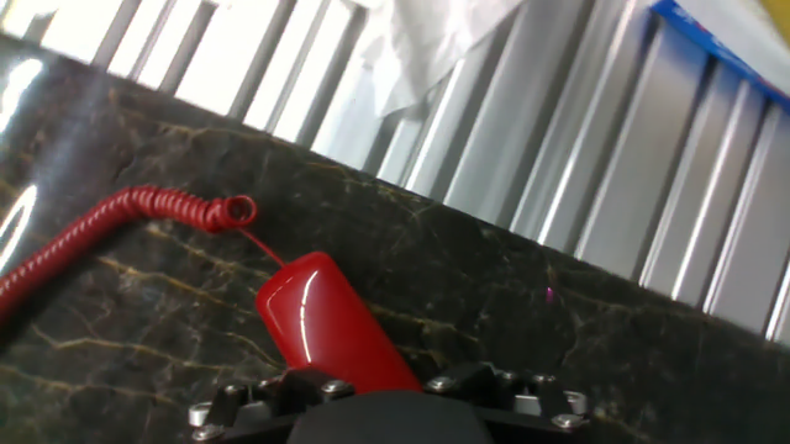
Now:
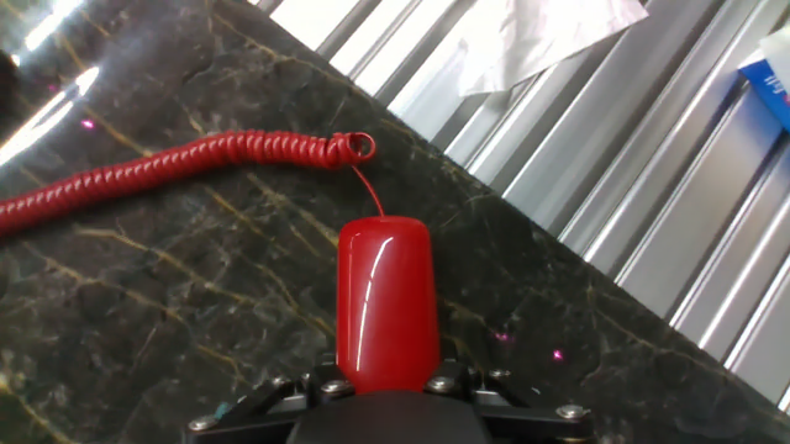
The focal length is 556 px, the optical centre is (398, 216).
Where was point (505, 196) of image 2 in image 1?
[447, 201]
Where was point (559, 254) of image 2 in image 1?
[512, 244]
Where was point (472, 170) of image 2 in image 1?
[409, 184]
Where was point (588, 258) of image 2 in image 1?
[541, 240]
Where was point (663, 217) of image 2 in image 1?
[607, 179]
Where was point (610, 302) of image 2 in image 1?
[572, 277]
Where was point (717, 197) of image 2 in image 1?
[658, 144]
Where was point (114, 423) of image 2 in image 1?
out of view
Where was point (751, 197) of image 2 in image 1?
[693, 134]
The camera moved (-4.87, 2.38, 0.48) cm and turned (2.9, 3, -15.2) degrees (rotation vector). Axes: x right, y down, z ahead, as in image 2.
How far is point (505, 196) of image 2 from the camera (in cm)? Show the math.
In image 1: (447, 201)
Lens distortion: small
Corrected for the turn = (447, 201) rotated by (-2.9, -3, 15.2) degrees = (417, 238)
Shift in x = 417 - 505 = -88 px
Pixels from centre = 417 - 398 = 19 px
Depth = (focal length * move right - pixels from centre * move ahead) / shift = (556 * (-4.87) - 19 * 0.48) / (-88) = (-2707.72 - 9.12) / (-88) = -2716.84 / (-88) = 30.9 cm
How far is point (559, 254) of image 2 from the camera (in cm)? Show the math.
In image 1: (512, 244)
Lens distortion: small
Corrected for the turn = (512, 244) rotated by (-2.9, -3, 15.2) degrees = (468, 297)
Shift in x = 468 - 559 = -91 px
Pixels from centre = 468 - 398 = 70 px
Depth = (focal length * move right - pixels from centre * move ahead) / shift = (556 * (-4.87) - 70 * 0.48) / (-91) = (-2707.72 - 33.6) / (-91) = -2741.32 / (-91) = 30.1 cm
